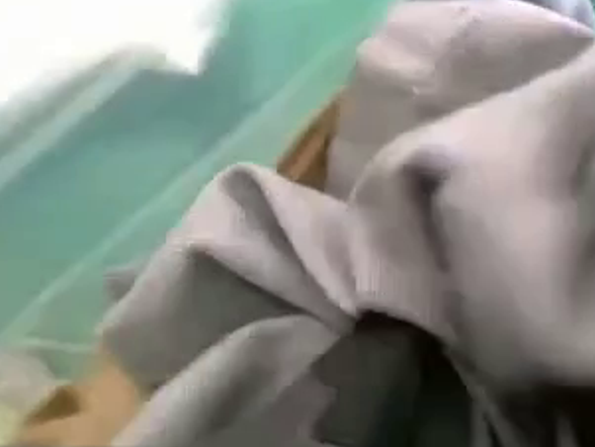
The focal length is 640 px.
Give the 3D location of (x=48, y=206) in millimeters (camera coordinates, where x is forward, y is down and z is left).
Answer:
(236, -6, 82)

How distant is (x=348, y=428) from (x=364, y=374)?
0.45 inches

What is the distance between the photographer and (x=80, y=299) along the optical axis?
226 millimetres

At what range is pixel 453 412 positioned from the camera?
90 millimetres

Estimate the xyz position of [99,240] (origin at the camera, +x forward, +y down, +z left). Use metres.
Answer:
(0.232, 0.006, 0.065)

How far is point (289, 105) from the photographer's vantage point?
231mm

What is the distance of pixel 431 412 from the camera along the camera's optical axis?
9.1 centimetres

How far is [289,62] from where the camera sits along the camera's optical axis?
0.23 m

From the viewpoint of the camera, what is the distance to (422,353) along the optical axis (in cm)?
8.9

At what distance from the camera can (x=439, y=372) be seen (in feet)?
0.30

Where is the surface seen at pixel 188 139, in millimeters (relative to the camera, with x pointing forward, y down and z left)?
(234, -29, 37)

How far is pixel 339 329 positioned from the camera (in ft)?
0.32

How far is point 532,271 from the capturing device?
7.8cm
